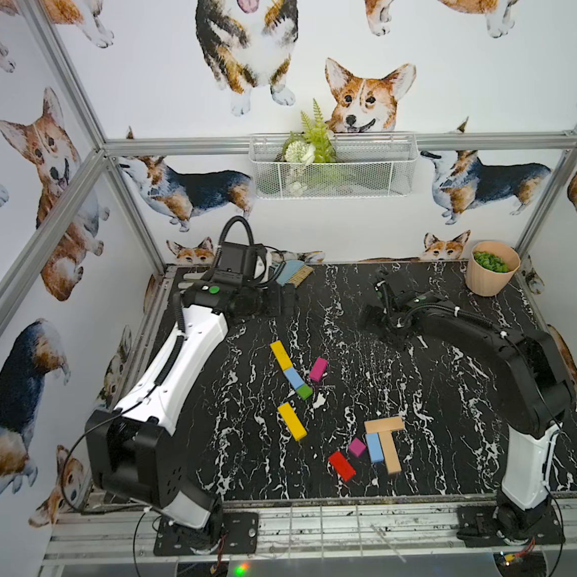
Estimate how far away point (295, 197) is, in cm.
92.7
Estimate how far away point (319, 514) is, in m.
0.79
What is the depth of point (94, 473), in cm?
44.6
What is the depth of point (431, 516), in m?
0.78
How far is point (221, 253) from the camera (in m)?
0.64
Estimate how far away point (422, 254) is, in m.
1.27
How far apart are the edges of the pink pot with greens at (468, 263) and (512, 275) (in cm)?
12.5
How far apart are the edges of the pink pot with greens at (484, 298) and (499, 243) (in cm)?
17.0
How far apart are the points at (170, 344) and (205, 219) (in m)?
0.72
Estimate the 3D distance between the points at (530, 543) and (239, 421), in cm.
65.7
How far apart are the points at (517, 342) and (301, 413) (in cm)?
54.5
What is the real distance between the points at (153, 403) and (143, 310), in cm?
81.7
